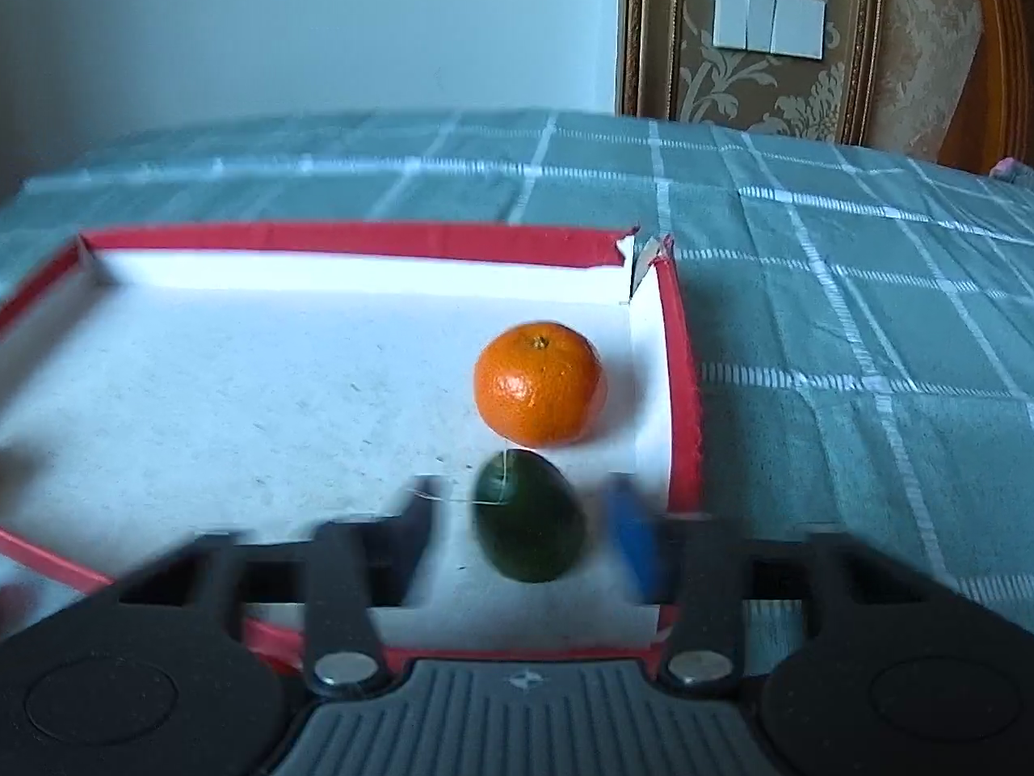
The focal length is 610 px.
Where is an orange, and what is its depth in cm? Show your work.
Location: (537, 377)
Endpoints: (474, 392), (605, 375)
Apparent size = sqrt((605 - 474)^2 + (392 - 375)^2) = 132 px
Actual size: about 4.3 cm
Distance from the camera = focal length * actual size / apparent size = 610 * 4.3 / 132 = 19.9 cm
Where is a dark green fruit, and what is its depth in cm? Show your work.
Location: (528, 520)
Endpoints: (479, 543), (572, 490)
Apparent size = sqrt((572 - 479)^2 + (543 - 490)^2) = 107 px
Actual size: about 2.9 cm
Distance from the camera = focal length * actual size / apparent size = 610 * 2.9 / 107 = 16.5 cm
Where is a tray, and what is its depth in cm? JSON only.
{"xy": [263, 381], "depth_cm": 23.1}
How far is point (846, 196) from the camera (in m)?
0.404
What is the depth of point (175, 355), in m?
0.242
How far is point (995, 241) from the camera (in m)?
0.362
